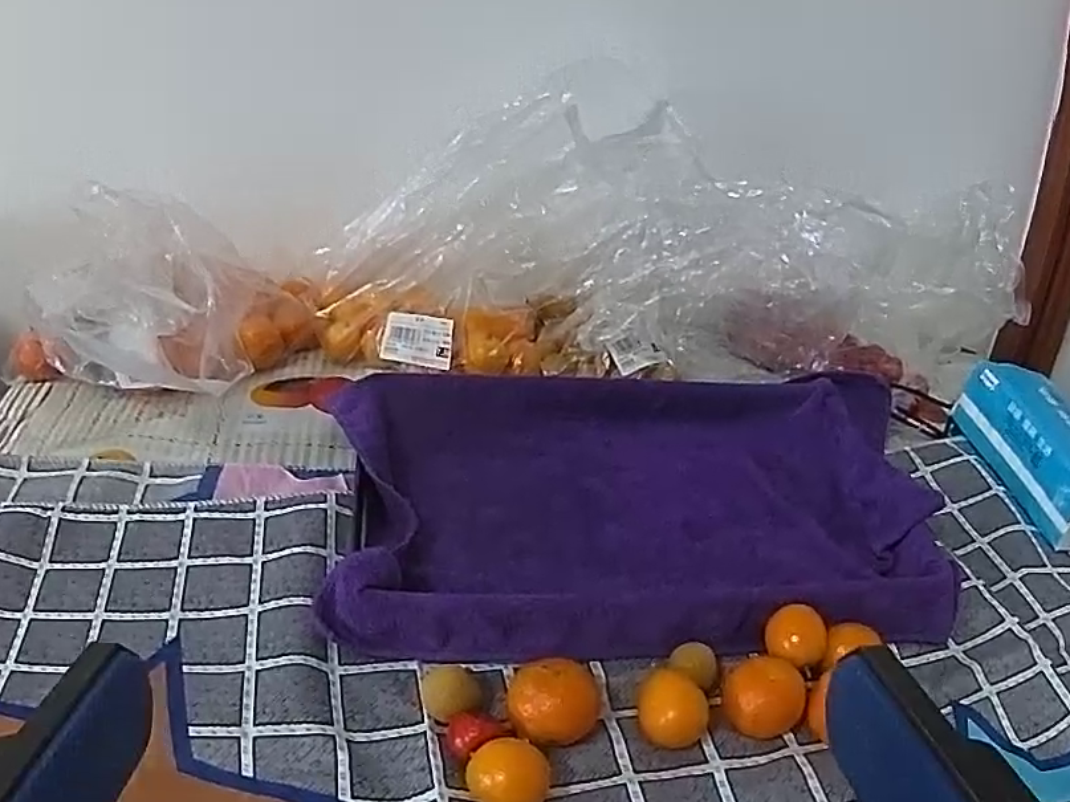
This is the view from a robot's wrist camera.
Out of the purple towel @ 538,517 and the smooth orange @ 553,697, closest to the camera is the smooth orange.
